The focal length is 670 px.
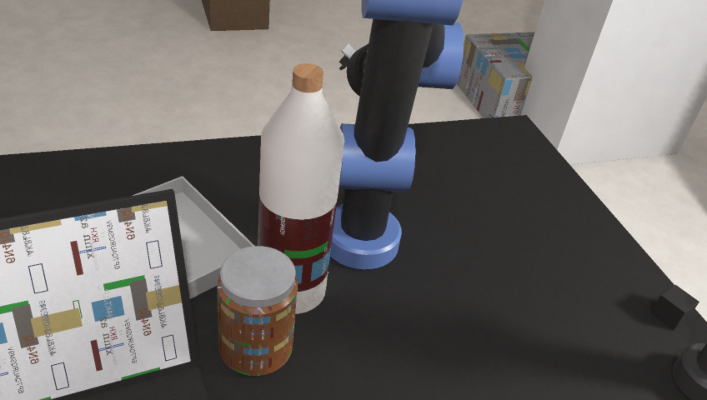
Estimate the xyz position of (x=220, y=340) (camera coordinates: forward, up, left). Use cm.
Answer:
(73.9, -15.4, 14.6)

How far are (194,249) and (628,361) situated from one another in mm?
565

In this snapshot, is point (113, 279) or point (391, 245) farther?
point (391, 245)

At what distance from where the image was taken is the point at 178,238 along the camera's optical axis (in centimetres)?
68.8

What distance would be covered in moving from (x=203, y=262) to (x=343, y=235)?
18.5cm

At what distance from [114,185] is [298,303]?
1.150 ft

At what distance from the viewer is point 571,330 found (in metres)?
0.856

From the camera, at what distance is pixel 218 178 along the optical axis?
1.010 meters

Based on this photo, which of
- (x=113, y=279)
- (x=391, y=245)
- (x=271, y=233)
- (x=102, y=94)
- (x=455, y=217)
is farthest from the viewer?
(x=102, y=94)

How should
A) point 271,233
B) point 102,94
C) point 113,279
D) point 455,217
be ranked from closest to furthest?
1. point 113,279
2. point 271,233
3. point 455,217
4. point 102,94

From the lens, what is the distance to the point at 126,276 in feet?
2.217

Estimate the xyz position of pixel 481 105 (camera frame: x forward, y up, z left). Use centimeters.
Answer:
(238.6, 33.5, -45.3)

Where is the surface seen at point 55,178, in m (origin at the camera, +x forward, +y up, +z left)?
(0.968, 0.031, 0.428)

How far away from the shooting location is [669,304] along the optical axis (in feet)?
2.847

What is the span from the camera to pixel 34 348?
0.658 metres

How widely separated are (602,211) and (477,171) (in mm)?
203

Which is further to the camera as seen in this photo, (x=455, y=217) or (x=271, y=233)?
(x=455, y=217)

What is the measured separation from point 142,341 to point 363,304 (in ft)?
0.905

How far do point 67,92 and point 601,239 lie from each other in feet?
6.023

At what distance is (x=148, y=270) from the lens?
684 millimetres

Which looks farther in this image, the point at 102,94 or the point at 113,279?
the point at 102,94

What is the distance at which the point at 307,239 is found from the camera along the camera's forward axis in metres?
0.749

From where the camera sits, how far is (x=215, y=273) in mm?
832
